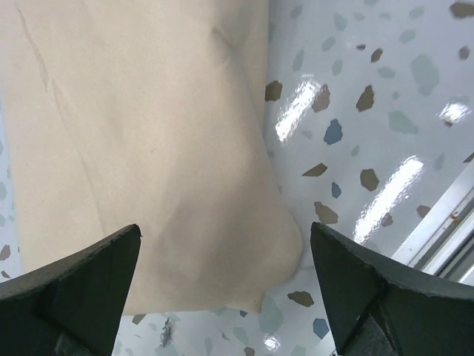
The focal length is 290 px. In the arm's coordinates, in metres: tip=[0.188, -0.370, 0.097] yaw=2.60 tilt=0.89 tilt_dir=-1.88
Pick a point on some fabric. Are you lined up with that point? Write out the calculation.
Fabric: at (132, 99)
Where the gripper would land if lowered vertically: (239, 222)
Gap right in the picture ~ -0.069 m
Gap up in the picture ~ 0.076 m
Picture right, in the arm's axes = (cos(yaw), sin(yaw)) = (cos(2.60), sin(2.60)) = (-0.857, 0.516)
Picture up, in the arm's axes = (-sin(yaw), cos(yaw)) = (-0.516, -0.857)
Move = gap right * picture right + gap up * picture up = -0.069 * (-0.857, 0.516) + 0.076 * (-0.516, -0.857) = (0.020, -0.101) m
Target = tip + move = (0.188, -0.370) + (0.020, -0.101) = (0.208, -0.471) m
Distance to move = sqrt(0.020**2 + (-0.101)**2) = 0.103 m
Lined up (within 0.02 m)? 0.103 >= 0.02, so no
